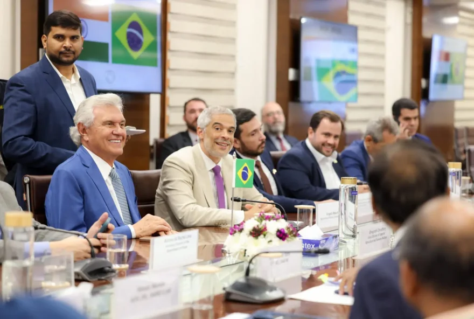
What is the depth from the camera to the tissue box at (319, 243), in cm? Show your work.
Opposite edges: (300, 238), (338, 240)
Physical size across the line of sight ≈ 15.4 cm
Apparent size = sqrt((338 - 300)^2 + (240 - 238)^2) = 38 px
Focal length ≈ 1230 px
Depth = focal length * physical size / apparent size = 1230 * 15.4 / 38 = 498.5 cm
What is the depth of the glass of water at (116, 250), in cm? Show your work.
Opposite edges: (117, 234), (117, 270)
Physical size across the line of sight ≈ 12.0 cm
Apparent size = 270 - 234 = 36 px
Depth = focal length * physical size / apparent size = 1230 * 12.0 / 36 = 410.0 cm
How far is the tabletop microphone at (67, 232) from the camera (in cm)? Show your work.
Opposite edges: (34, 224), (95, 255)
Physical size across the line of sight ≈ 24.9 cm
Apparent size = sqrt((95 - 34)^2 + (255 - 224)^2) = 68 px
Depth = focal length * physical size / apparent size = 1230 * 24.9 / 68 = 450.4 cm
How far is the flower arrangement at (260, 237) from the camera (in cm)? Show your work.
Opposite edges: (225, 249), (291, 224)
Physical size across the line of sight ≈ 24.0 cm
Apparent size = sqrt((291 - 225)^2 + (249 - 224)^2) = 71 px
Depth = focal length * physical size / apparent size = 1230 * 24.0 / 71 = 415.8 cm
